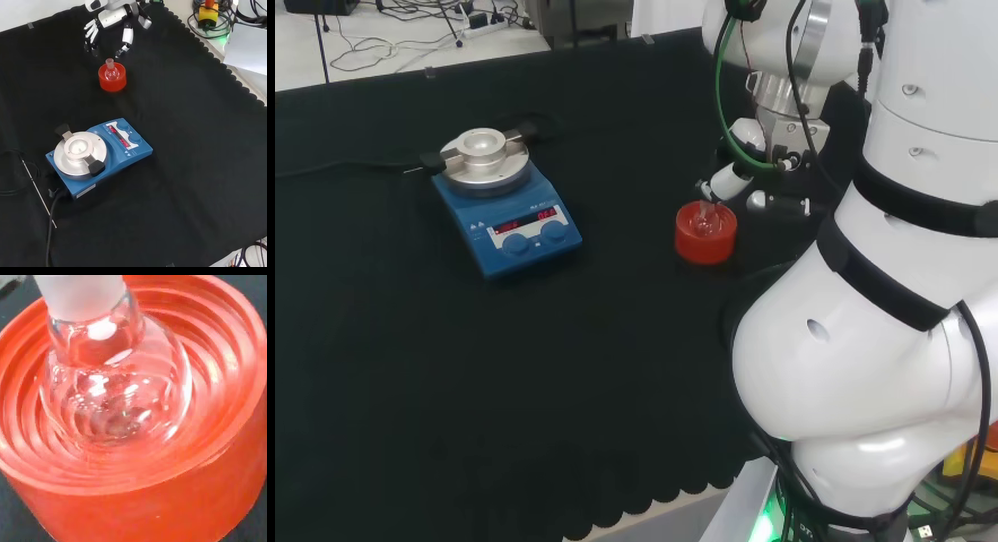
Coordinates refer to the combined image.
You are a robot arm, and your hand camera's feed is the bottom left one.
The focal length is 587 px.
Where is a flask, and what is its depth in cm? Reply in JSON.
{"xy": [116, 375], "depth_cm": 17.6}
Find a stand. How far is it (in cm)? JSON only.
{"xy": [145, 492], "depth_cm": 16.0}
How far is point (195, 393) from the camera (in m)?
0.189
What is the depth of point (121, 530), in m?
0.177
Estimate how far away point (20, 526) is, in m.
0.223
